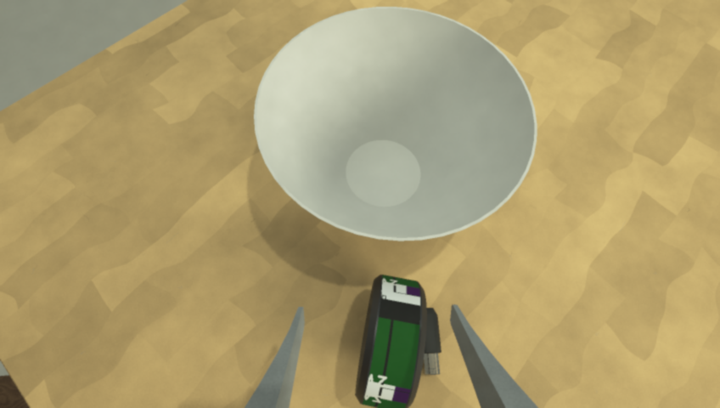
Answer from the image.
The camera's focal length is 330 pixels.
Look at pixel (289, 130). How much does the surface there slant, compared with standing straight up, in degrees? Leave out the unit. 30
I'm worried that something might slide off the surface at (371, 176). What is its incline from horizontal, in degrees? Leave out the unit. 0
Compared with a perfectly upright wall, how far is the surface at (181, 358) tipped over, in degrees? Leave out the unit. 90
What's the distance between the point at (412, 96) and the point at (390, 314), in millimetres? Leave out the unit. 204
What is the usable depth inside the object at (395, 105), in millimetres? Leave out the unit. 101
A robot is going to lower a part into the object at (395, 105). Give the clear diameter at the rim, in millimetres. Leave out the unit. 193
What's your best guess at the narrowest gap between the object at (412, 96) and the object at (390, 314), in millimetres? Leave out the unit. 30
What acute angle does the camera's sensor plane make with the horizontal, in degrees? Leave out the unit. 22
